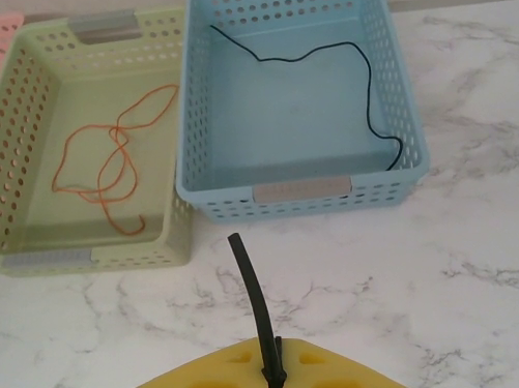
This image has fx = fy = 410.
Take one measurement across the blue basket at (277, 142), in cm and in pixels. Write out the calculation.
Real span ≈ 20.9 cm
Opposite edges: (182, 100), (407, 74)
Span in the image = √((407 - 182)² + (100 - 74)²) = 226 px
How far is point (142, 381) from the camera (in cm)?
36.3
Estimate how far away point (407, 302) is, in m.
0.360
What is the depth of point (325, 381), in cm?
7.1
